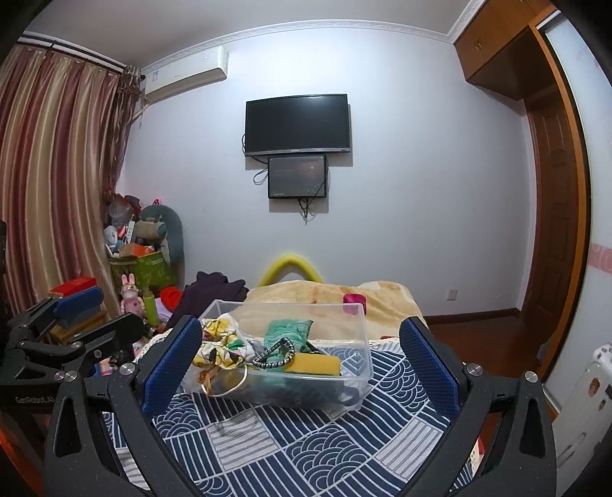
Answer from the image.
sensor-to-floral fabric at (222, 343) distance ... 0.26 m
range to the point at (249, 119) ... 1.46 m
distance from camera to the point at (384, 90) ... 1.33 m
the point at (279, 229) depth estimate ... 1.66 m
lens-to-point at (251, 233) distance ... 1.70 m
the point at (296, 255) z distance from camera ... 1.69 m
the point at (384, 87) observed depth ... 1.33 m
